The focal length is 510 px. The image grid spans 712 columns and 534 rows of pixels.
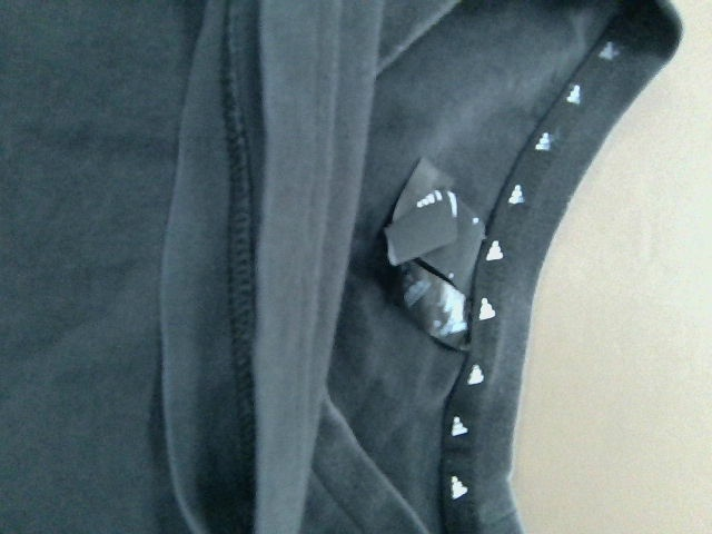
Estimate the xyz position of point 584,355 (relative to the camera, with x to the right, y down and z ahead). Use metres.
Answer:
(0.085, 0.034, 0.193)

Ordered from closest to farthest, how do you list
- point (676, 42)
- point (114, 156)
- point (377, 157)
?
point (114, 156) < point (377, 157) < point (676, 42)

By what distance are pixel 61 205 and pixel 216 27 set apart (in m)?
0.062

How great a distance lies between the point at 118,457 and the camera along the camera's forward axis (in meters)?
0.135

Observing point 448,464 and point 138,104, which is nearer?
point 138,104

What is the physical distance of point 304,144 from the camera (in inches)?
5.66

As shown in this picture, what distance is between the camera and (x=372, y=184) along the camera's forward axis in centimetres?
15.9

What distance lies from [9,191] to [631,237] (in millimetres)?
205

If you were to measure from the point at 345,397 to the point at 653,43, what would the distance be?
167 millimetres

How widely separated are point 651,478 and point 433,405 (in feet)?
0.363

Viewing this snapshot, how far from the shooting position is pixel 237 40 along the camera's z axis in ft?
0.452

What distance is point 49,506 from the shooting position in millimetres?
127

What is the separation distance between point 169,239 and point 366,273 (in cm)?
5.9

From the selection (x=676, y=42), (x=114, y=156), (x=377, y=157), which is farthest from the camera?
(x=676, y=42)

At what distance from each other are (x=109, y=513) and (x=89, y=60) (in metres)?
0.117

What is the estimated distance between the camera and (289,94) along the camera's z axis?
142 mm

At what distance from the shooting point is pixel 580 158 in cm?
17.8

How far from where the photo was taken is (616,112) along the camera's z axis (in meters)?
0.183

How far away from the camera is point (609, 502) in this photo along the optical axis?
0.654 ft

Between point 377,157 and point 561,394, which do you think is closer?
point 377,157

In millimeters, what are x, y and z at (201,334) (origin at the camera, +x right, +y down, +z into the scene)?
(-43, 19, 142)

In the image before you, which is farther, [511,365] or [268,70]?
[511,365]

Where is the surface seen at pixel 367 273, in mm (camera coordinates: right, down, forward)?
(3, 2, 162)
